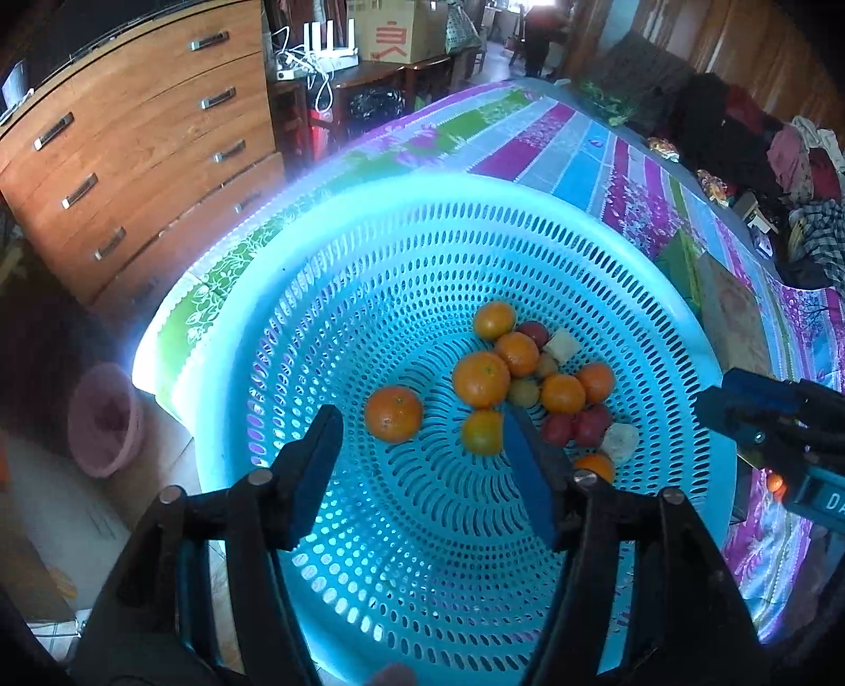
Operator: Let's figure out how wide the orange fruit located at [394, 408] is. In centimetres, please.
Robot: 3.9 cm
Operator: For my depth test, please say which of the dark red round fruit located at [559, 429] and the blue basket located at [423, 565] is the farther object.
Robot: the dark red round fruit
